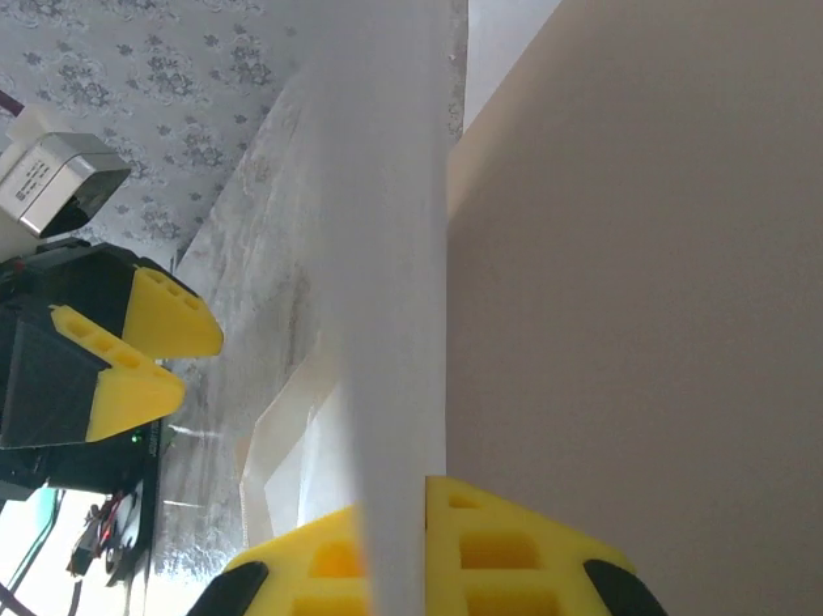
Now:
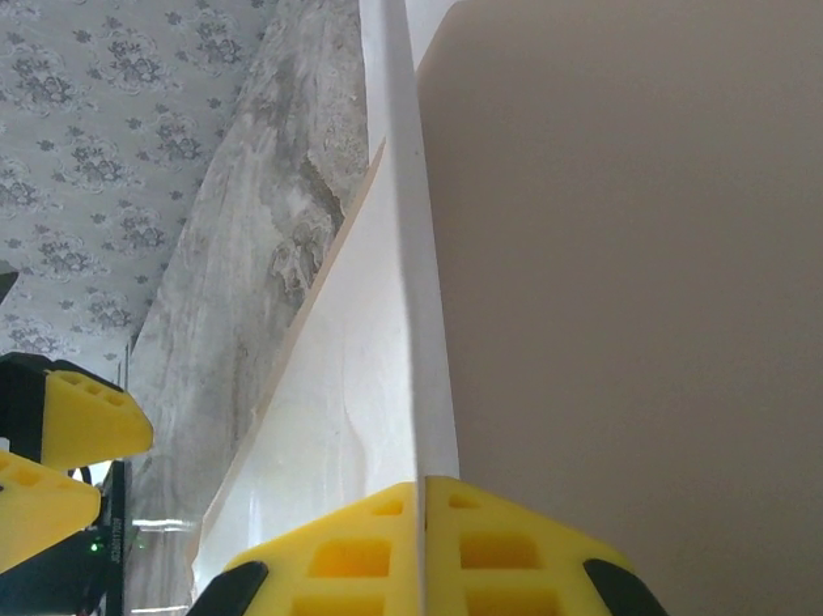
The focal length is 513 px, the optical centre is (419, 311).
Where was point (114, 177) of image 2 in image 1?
[184, 91]
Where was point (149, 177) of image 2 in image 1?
[218, 97]
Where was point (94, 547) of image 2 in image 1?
[134, 439]
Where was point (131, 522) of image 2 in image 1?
[167, 424]
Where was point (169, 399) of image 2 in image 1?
[218, 316]
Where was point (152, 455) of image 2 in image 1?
[198, 365]
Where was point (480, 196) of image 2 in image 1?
[580, 181]
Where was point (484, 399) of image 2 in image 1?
[558, 367]
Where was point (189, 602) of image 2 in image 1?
[230, 500]
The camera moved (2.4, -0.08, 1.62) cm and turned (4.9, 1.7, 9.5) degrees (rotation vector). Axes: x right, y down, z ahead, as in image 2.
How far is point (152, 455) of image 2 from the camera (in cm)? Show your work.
Same point in image 1: (198, 365)
Lens distortion: small
With the camera's turn undone = (198, 365) rotated by (-4.9, -1.7, -9.5) degrees = (192, 449)
Shift in x = 192 − 152 = 40 px
Pixels from centre = 192 − 419 = -227 px
Depth = (focal length × move right − pixels from centre × move ahead) / shift = (513 × 2.4 − (-227) × 1.62) / 40 = (1231.2 − (-367.74)) / 40 = 1598.94 / 40 = 40.0 cm
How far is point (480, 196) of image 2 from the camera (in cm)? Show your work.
Same point in image 1: (580, 181)
Lens distortion: small
With the camera's turn undone = (580, 181) rotated by (-4.9, -1.7, -9.5) degrees = (541, 205)
Shift in x = 541 − 480 = 61 px
Pixels from centre = 541 − 419 = 122 px
Depth = (focal length × move right − pixels from centre × move ahead) / shift = (513 × 2.4 − 122 × 1.62) / 61 = (1231.2 − 197.64) / 61 = 1033.56 / 61 = 16.9 cm
